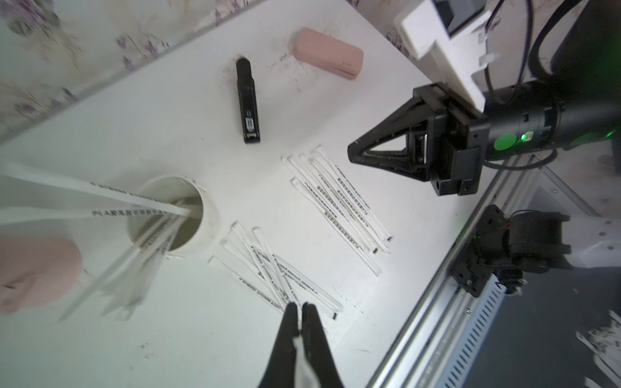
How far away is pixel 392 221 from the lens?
1.492 feet

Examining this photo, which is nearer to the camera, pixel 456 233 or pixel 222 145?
pixel 222 145

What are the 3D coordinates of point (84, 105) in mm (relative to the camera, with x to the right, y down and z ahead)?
(-416, -150, 407)

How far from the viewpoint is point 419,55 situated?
0.161 metres

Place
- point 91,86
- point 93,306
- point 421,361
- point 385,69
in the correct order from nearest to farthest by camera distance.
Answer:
point 93,306 → point 421,361 → point 91,86 → point 385,69

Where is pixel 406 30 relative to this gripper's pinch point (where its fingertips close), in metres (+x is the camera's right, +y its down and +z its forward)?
(0.070, -0.157, 0.058)

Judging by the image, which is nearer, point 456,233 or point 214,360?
point 214,360

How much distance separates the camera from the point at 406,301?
416mm

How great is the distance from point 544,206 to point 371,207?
18.13 inches

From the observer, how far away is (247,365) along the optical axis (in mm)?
344

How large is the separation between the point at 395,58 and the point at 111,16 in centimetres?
62.3

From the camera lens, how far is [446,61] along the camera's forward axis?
161 mm

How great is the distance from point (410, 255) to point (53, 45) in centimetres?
72.9

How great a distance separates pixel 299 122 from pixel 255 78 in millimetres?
137

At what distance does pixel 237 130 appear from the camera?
447 mm

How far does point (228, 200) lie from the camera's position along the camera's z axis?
0.406 meters

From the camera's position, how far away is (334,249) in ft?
1.369

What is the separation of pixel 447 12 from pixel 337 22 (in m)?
0.536

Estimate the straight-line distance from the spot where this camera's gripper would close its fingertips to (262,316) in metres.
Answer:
0.316

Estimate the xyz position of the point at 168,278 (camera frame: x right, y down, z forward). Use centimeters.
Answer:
(-22.5, 13.4, 35.6)

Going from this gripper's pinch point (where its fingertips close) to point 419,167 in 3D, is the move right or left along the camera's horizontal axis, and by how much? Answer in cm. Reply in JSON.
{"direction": "right", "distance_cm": 10.6}

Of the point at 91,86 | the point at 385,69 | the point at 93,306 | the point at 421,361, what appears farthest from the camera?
the point at 385,69

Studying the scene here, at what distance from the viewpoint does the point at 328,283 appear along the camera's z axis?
39.9 cm

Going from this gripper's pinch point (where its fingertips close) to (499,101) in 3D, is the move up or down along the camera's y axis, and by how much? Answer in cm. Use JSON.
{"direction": "up", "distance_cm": 11.8}

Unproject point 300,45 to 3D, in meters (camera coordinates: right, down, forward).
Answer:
(-0.013, -0.313, 0.501)

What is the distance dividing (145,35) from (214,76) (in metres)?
0.153

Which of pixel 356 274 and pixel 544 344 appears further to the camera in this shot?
pixel 544 344
